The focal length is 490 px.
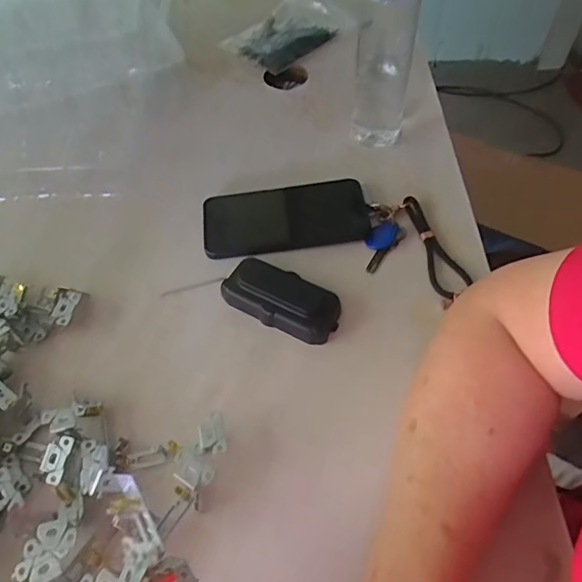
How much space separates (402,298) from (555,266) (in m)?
0.148

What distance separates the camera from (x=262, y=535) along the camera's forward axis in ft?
1.133

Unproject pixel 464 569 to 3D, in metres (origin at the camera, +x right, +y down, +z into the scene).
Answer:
(0.102, 0.164, 0.285)

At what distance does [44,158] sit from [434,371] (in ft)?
1.250

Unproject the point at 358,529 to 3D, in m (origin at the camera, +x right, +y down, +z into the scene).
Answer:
(0.048, 0.170, 0.346)

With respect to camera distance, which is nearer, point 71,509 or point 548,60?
point 71,509

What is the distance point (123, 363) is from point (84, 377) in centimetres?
3.3

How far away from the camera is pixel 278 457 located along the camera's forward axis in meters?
0.374

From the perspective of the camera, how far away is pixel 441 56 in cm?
205.5

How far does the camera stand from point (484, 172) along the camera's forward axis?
1.196m

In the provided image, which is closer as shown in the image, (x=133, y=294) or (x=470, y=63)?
(x=133, y=294)

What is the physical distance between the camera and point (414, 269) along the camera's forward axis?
46.7 cm

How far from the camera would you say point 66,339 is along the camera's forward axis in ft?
1.452

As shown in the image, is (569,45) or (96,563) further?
(569,45)

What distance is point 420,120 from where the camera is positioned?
59.7cm

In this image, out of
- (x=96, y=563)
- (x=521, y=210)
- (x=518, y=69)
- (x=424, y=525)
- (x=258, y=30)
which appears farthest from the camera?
(x=518, y=69)

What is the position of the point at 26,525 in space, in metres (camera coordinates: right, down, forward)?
(-0.186, 0.164, 0.341)

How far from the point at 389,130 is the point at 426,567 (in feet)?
1.535

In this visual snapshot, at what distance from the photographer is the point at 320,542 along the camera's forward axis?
34.3cm

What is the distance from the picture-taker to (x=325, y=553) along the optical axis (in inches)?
13.33

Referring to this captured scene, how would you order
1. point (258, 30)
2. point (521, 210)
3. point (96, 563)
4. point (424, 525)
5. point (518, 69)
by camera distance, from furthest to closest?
point (518, 69) > point (521, 210) > point (258, 30) > point (96, 563) > point (424, 525)

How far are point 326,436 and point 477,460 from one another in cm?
11.7

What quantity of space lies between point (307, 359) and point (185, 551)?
16.8 cm
